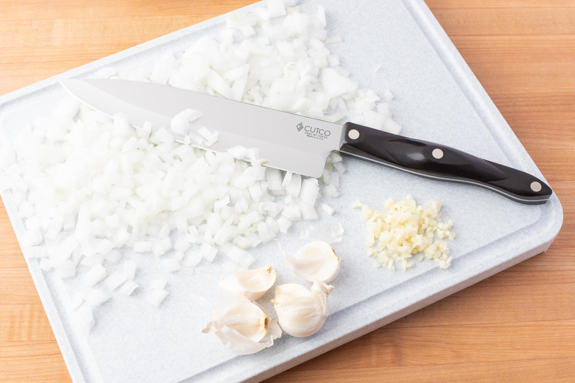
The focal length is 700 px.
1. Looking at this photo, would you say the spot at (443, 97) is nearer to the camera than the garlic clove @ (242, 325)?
No.
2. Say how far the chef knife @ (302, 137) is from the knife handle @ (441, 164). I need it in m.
0.095 m.
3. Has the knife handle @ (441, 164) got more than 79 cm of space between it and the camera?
No.
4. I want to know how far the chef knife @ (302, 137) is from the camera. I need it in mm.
474 mm.
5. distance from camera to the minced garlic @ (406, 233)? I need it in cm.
45.4 cm.
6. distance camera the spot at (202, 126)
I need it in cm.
47.8 cm.
